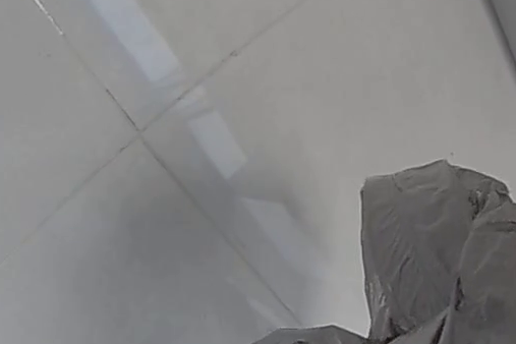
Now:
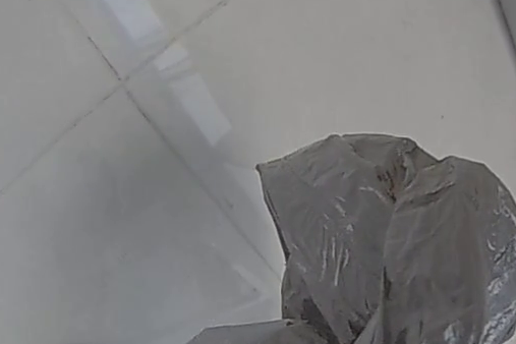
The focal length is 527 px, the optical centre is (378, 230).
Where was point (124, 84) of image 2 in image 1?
[141, 134]
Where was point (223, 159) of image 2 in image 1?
[240, 194]
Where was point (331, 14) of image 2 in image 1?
[340, 59]
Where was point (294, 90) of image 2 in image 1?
[306, 134]
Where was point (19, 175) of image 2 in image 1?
[42, 223]
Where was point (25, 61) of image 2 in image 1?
[46, 114]
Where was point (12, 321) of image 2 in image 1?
out of view
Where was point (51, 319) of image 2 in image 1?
out of view
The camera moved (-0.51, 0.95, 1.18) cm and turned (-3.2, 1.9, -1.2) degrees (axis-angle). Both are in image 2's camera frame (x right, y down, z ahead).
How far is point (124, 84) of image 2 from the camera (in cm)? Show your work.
In image 1: (141, 134)
Lens distortion: too large to triangulate
Depth ≈ 36.2 cm
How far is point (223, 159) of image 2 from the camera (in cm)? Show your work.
In image 1: (240, 194)
Lens distortion: small
With the camera's turn undone = (240, 194) rotated by (3.2, -1.9, 1.2) degrees = (221, 161)
Parallax in x = 221 − 223 = -2 px, too small to triangulate
Depth ≈ 43.3 cm
